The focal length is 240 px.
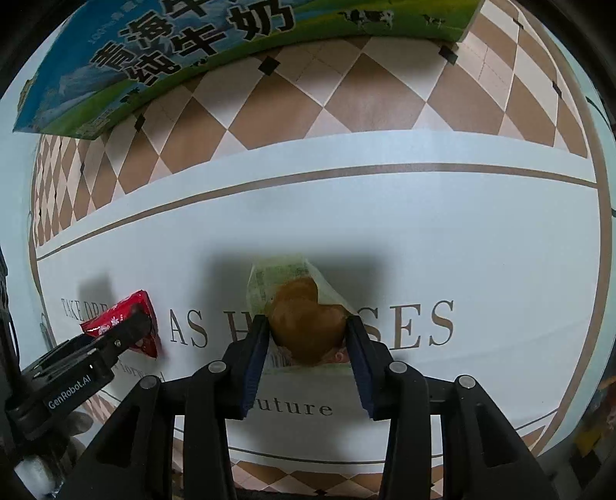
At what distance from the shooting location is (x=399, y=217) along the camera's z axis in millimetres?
109

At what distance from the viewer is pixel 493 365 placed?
10.6 centimetres

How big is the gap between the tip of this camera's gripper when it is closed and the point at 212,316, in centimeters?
6.2

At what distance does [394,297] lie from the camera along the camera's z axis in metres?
0.12

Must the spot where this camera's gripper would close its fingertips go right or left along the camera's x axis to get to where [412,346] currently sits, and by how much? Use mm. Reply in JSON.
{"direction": "right", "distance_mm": 58}

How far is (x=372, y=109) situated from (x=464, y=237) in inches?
3.32

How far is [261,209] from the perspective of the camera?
0.12m

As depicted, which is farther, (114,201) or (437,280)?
(114,201)

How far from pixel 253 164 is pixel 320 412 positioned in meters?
0.16

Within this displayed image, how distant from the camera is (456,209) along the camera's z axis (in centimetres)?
10.1

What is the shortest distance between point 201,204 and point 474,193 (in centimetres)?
15.3

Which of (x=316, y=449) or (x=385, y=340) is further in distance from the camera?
(x=316, y=449)

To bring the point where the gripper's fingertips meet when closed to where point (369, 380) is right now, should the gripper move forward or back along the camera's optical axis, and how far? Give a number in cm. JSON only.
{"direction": "back", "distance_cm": 6.0}

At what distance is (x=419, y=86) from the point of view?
0.10 m

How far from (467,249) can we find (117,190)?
26.8 cm

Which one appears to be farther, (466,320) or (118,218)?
(118,218)

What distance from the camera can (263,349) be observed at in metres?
0.10

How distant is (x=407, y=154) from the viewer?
0.10 m

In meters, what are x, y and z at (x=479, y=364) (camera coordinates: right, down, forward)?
(0.108, 0.066, 0.109)

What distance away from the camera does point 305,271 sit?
0.12 m

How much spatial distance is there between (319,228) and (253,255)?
0.04m

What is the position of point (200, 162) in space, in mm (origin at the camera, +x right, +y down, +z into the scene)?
(-69, -63, 134)

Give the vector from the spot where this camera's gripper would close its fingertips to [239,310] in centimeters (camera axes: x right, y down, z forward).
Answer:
(-4.1, -0.6, 0.6)

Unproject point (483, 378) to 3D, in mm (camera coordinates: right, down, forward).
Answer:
(117, 79, 109)

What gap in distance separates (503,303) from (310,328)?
0.11 m
